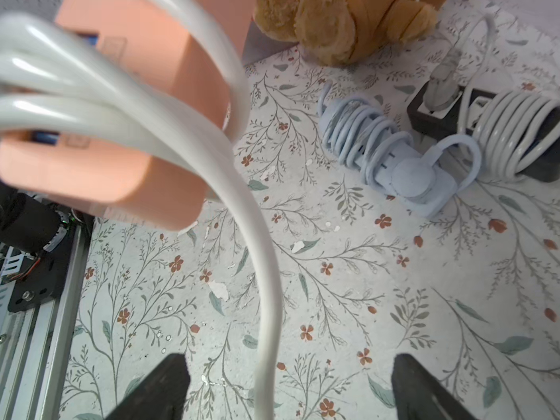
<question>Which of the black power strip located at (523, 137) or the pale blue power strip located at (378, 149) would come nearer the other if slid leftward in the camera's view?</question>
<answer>the black power strip</answer>
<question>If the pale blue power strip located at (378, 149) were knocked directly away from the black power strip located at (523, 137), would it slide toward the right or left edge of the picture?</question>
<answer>left</answer>
